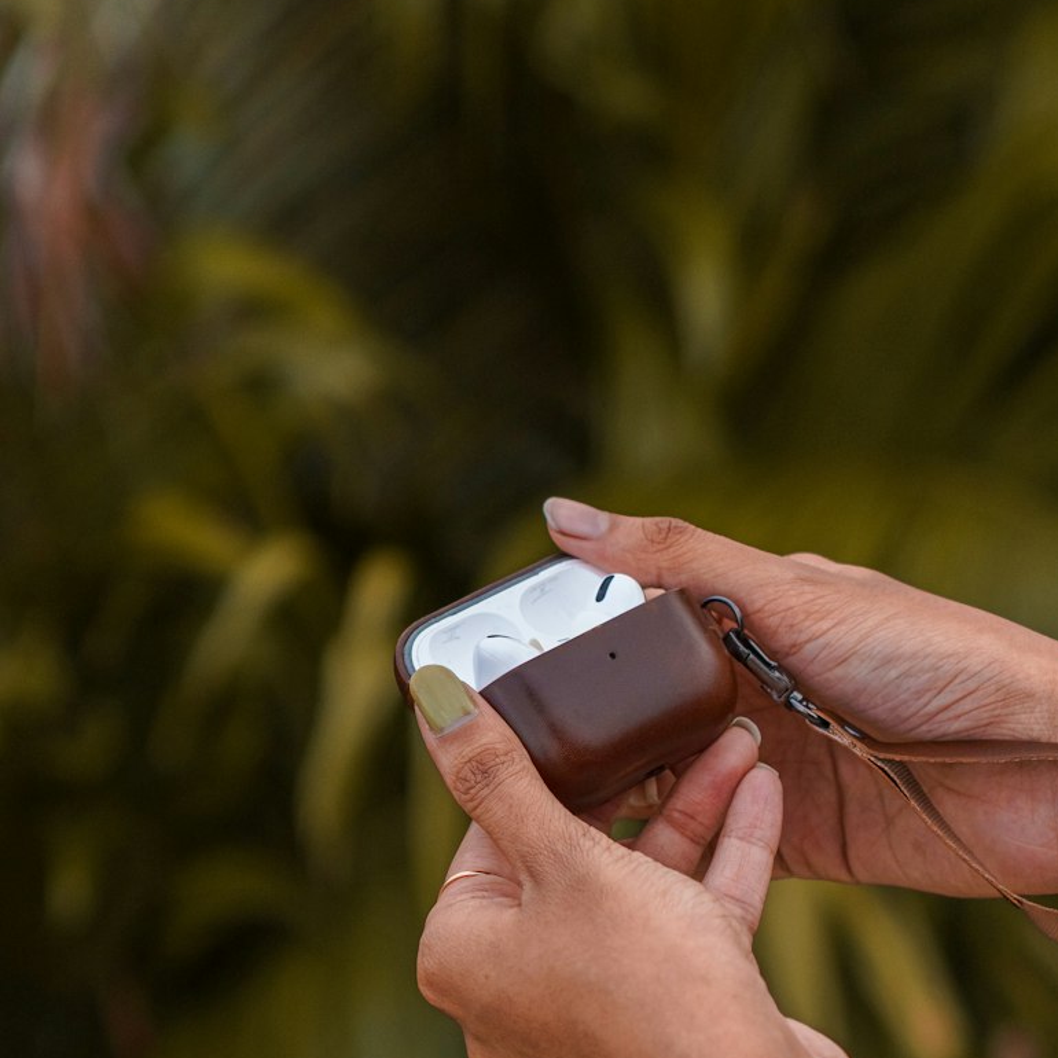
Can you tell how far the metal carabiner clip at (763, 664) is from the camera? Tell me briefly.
Maybe 51.2 centimetres.

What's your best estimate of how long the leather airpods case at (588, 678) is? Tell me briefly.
It comes to about 6.5 centimetres.

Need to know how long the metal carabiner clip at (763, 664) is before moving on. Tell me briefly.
3.6 centimetres.

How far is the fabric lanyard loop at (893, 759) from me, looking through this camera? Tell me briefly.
Estimated at 51.5 centimetres.

